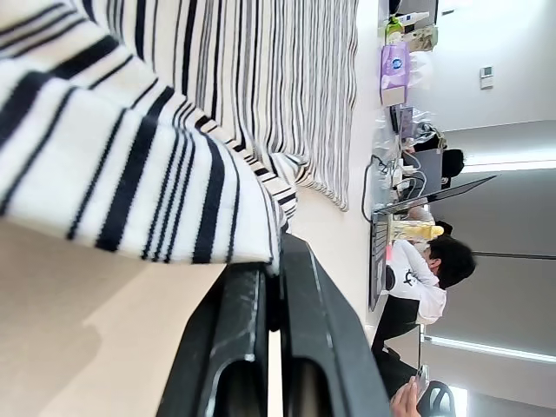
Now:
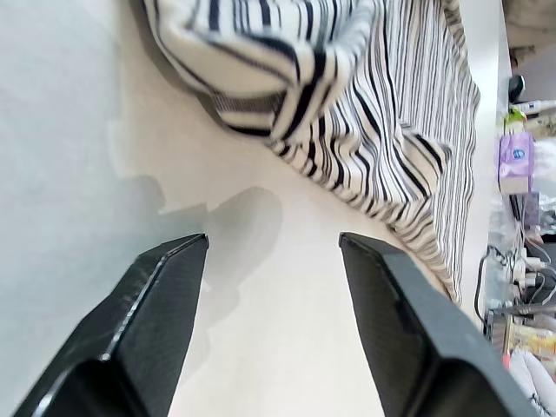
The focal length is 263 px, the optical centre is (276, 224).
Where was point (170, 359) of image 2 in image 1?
on the gripper
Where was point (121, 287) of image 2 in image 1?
on the gripper
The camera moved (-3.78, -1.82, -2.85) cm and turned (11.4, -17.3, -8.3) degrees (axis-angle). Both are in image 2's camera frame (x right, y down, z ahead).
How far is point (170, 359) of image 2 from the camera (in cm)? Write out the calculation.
In image 1: it moves with the camera, so can't triangulate
Estimated depth ~ 7.1 cm
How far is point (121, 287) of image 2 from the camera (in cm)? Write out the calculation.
In image 1: it moves with the camera, so can't triangulate
Estimated depth ~ 6.2 cm
